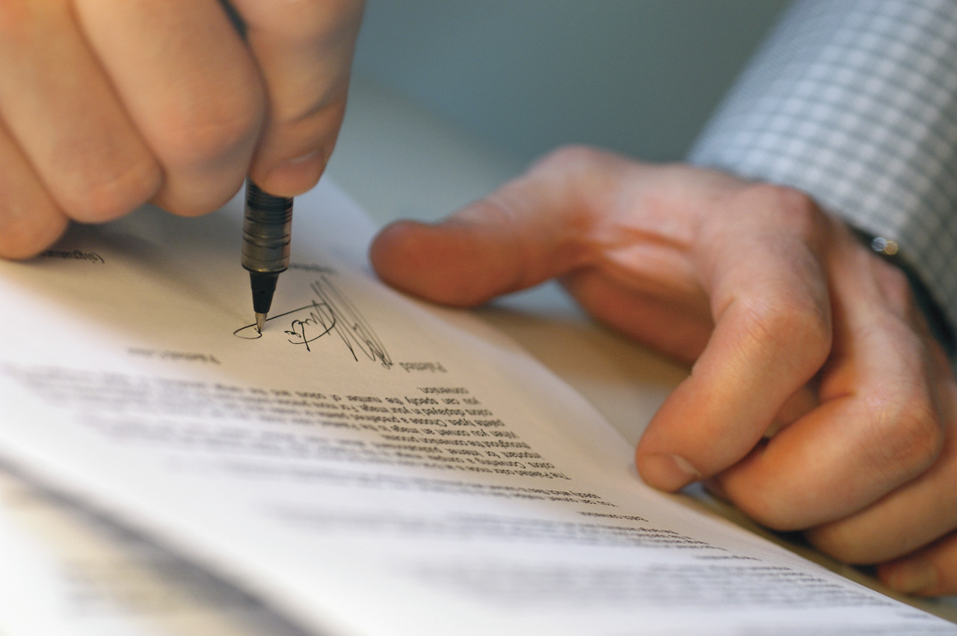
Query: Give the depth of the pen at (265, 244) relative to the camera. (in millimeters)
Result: Maybe 234 millimeters.
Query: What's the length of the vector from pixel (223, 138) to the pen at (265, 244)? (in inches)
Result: About 1.2 inches, straight-line.
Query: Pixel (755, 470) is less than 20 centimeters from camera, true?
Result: no
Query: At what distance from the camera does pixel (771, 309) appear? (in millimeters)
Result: Close to 258 millimeters.
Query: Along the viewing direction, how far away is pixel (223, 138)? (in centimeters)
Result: 21.2 centimeters or so.
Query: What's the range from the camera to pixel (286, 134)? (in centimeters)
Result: 22.5 centimeters, roughly.
